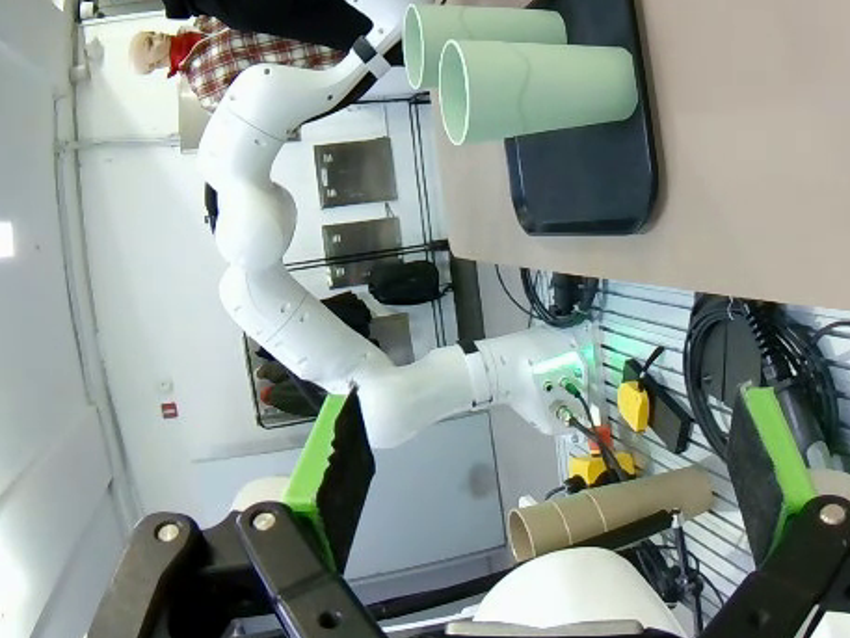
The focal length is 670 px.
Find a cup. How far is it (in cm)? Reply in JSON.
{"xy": [501, 92], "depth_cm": 51.2}
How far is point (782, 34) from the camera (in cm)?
40.3
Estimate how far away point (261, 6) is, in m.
1.82
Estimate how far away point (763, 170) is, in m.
0.44
